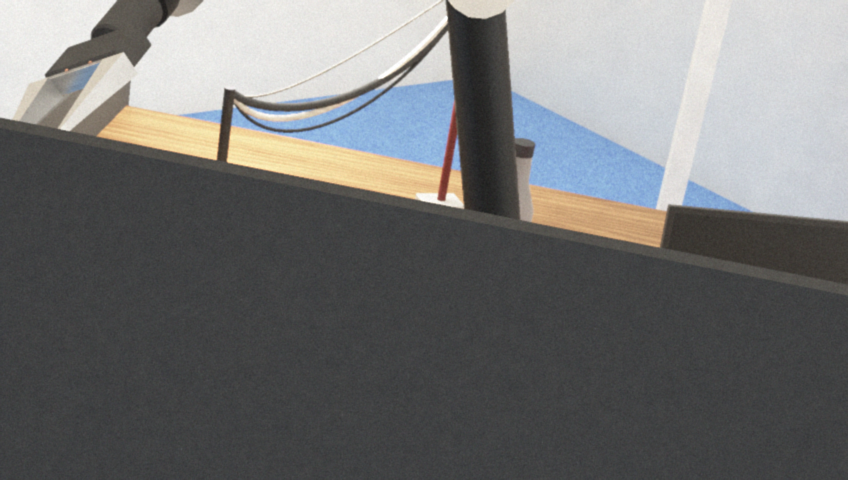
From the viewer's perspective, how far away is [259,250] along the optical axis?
1.164 metres

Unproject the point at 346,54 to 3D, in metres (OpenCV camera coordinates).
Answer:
(-0.232, -0.556, 4.657)

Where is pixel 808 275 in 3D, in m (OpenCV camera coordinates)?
(0.499, 0.046, 2.016)

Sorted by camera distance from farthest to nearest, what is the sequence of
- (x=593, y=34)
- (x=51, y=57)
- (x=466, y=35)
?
(x=593, y=34)
(x=51, y=57)
(x=466, y=35)

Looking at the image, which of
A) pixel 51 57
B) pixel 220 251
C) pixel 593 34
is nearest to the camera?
pixel 220 251

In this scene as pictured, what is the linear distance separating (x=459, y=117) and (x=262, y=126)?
2.132ft

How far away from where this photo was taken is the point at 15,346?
1.225 m

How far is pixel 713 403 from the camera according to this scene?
1.165m

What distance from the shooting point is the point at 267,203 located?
114.8 cm

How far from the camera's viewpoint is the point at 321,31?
455.5cm

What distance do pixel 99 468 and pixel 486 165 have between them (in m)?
0.558

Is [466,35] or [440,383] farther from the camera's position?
[466,35]

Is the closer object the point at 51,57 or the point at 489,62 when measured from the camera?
the point at 489,62

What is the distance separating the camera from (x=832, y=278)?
2023 mm

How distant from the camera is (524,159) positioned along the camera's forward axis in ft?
6.632

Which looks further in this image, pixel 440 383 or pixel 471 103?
pixel 471 103

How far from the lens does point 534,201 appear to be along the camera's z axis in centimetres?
246.5

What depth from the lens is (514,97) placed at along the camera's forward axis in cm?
493.9

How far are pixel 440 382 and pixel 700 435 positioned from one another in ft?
0.659

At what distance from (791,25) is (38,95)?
2.930 meters

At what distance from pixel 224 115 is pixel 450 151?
14.06 inches

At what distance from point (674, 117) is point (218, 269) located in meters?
3.471

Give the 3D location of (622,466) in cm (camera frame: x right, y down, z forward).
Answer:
(15.3, 17.4, 119.6)
